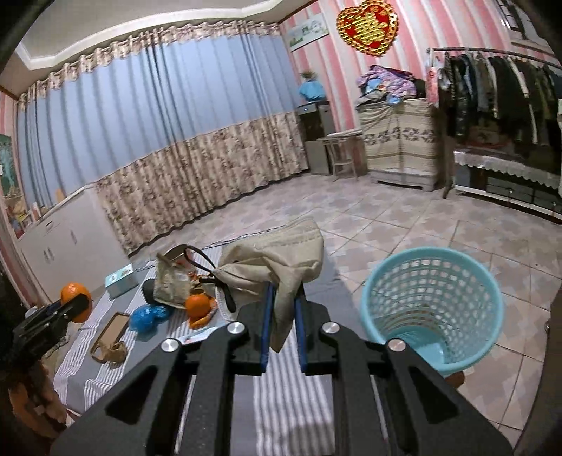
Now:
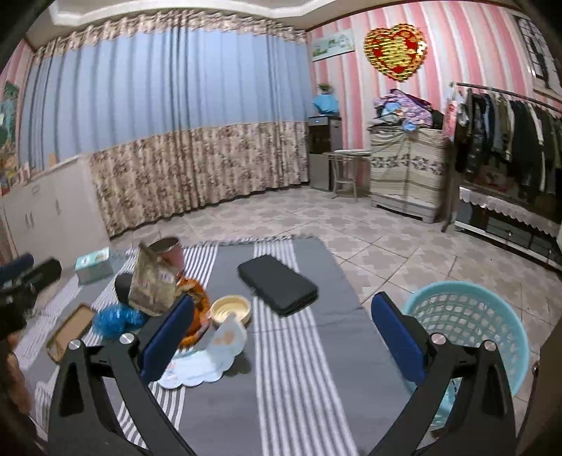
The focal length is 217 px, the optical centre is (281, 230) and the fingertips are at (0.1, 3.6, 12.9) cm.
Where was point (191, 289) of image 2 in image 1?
[201, 282]
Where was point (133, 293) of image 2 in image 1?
[157, 292]
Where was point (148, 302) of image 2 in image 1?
[169, 297]
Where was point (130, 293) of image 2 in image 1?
[155, 292]
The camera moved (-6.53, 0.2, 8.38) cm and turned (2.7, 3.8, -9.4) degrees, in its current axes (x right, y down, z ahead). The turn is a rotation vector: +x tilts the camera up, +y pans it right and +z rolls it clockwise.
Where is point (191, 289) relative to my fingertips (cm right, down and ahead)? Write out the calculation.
Same point in image 1: (201, 282)
Lens distortion: too large to triangulate
Depth ≈ 32.0 cm
Right of the camera ≈ -14.5 cm
Down from the camera ≈ 9.6 cm
From the fingertips = (right, down, depth) − fingertips = (-14.5, 9.6, 32.0) − (0.1, 3.6, 12.9) = (-14.6, 6.0, 19.1) cm
Between the fingers? no
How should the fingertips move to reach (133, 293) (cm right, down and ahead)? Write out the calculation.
Same point in image 1: (157, 292)
Lens distortion: too large to triangulate
Depth ≈ 24.3 cm
Right of the camera ≈ -20.8 cm
Down from the camera ≈ 8.8 cm
From the fingertips = (right, down, depth) − fingertips = (-20.8, 8.8, 24.3) − (0.1, 3.6, 12.9) = (-20.9, 5.2, 11.4) cm
Between the fingers? no
